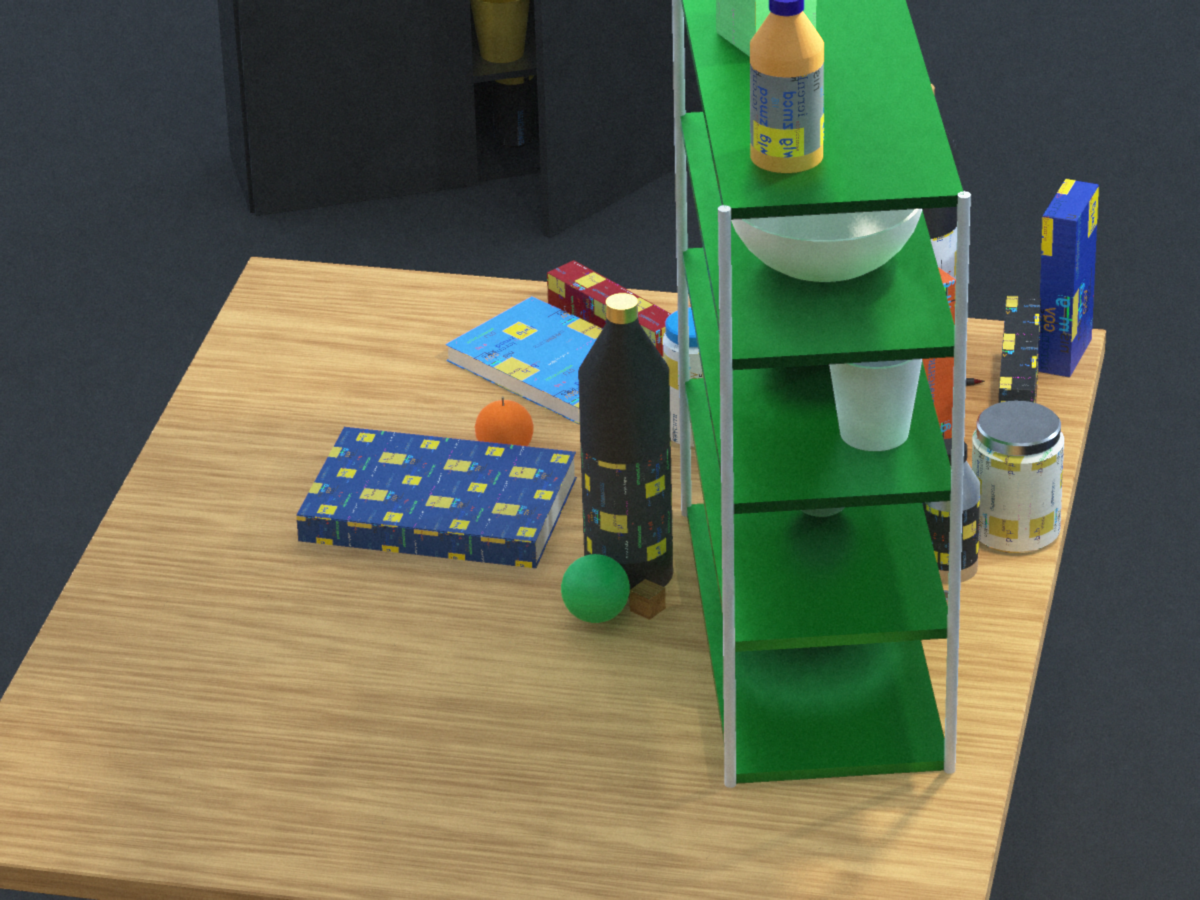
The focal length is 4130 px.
Camera distance of the book near (530, 354) (feet)?
14.4

Give the depth of the box near (1067, 277) relative to the camera. Measure in feet.
14.1

Which is further into the scene, the spot at pixel (723, 395) or the spot at pixel (1071, 343)?
spot at pixel (1071, 343)

How far into the scene is the bottle near (626, 447), counting from the camera (feet)?
13.0

Please compute the straight-line distance between the book near (530, 354) and the box near (1067, 277). Measure in feet.
1.9

